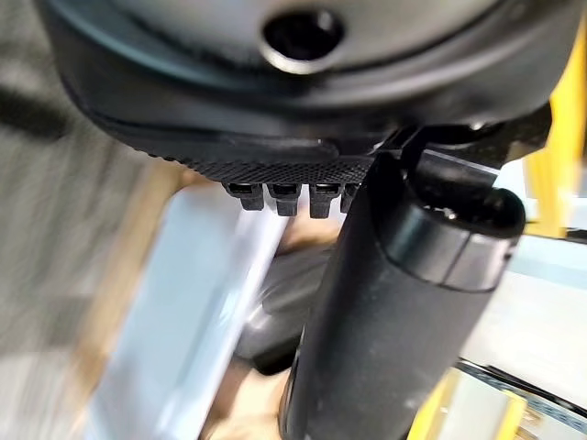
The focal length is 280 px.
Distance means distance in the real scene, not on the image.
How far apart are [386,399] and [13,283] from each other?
2.272ft

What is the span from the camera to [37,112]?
46.1 cm

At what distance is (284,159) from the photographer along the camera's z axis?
70mm

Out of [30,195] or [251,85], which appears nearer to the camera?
[251,85]

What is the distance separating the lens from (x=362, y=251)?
0.215 ft

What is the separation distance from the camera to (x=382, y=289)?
64mm

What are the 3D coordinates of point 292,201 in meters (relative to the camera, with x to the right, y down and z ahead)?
(-0.009, -0.018, 0.163)

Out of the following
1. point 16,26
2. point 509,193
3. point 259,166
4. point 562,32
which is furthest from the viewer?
point 16,26

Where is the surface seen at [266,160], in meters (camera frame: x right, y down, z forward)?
(-0.010, -0.018, 0.071)

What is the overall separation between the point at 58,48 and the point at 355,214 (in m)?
0.064

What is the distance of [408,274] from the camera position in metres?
0.061

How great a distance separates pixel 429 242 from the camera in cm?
5.7

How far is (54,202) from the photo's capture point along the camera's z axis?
50.7 cm

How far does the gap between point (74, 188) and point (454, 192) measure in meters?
0.663

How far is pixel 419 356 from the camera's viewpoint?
0.068m

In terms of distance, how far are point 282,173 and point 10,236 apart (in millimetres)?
635

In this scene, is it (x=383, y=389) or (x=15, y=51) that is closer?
(x=383, y=389)

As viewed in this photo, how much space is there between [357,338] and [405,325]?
0.50 inches

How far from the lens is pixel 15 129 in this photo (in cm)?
44.8

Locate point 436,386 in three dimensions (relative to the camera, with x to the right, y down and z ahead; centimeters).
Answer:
(3.4, 4.0, 7.3)

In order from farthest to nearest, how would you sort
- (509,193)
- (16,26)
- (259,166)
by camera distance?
(16,26), (259,166), (509,193)

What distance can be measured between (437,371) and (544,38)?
0.230 ft

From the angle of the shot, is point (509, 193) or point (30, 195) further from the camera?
point (30, 195)
